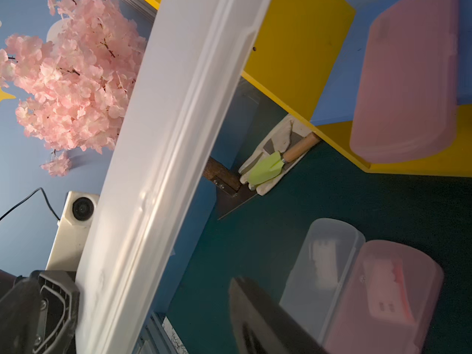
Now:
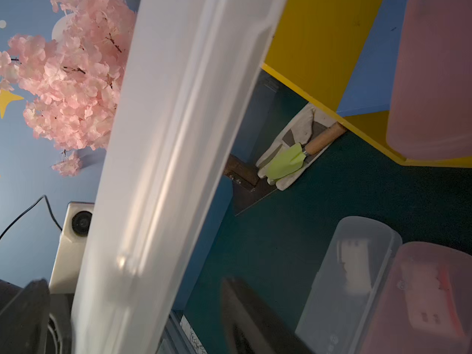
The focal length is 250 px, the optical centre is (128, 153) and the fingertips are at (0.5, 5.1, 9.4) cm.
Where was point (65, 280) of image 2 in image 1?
[64, 259]
